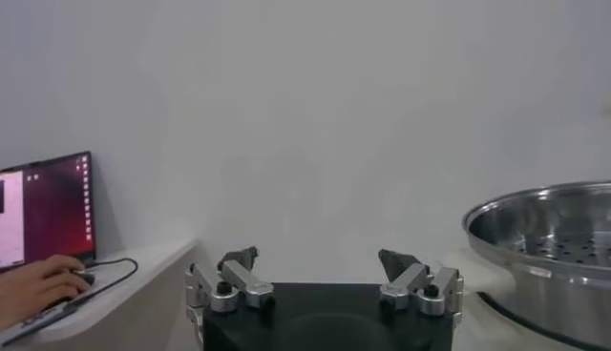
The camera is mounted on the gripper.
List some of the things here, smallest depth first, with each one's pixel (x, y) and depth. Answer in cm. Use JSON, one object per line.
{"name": "stainless steel steamer pot", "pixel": [554, 241], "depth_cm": 43.5}
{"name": "black laptop", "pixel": [47, 210], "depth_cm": 71.9}

